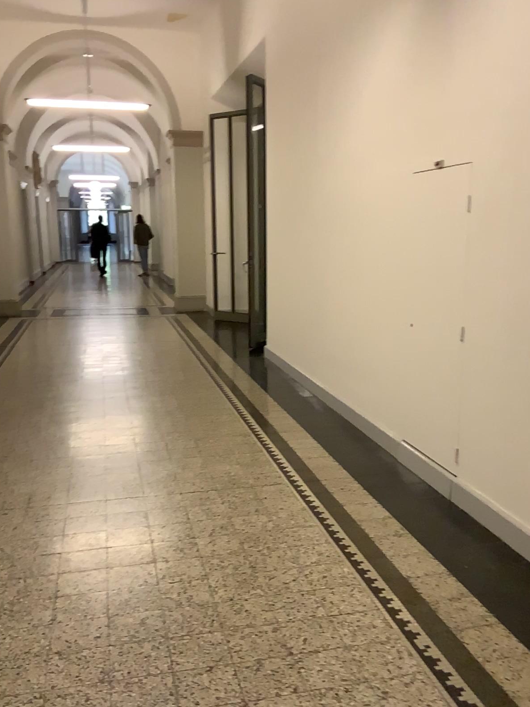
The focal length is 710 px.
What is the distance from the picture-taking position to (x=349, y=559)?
309 cm

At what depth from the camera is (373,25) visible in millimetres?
4645

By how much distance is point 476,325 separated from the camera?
348 cm

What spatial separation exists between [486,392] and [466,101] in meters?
1.42

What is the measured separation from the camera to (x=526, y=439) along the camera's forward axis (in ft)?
10.1

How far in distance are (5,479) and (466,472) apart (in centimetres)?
257

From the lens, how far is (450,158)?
12.0 ft

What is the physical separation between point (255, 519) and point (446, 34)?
2651 mm

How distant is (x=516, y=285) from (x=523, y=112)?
734 mm

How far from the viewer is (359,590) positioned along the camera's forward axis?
2.83 meters

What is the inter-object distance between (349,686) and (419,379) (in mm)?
2232

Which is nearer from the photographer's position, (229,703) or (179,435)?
(229,703)

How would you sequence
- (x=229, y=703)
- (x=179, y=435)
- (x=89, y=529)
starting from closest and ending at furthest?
1. (x=229, y=703)
2. (x=89, y=529)
3. (x=179, y=435)

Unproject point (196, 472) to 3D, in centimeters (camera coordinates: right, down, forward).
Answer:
(-41, 71, 420)

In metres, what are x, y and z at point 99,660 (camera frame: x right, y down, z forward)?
(-0.56, 1.03, 2.39)

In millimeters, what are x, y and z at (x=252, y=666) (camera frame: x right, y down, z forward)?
(-41, 1037, 2333)

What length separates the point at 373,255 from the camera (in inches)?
190

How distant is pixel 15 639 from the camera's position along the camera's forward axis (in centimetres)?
252

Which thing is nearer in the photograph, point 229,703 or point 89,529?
point 229,703

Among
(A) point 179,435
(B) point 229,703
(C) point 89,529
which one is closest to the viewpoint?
(B) point 229,703

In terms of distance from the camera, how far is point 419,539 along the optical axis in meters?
3.27

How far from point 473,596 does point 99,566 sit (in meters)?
1.56
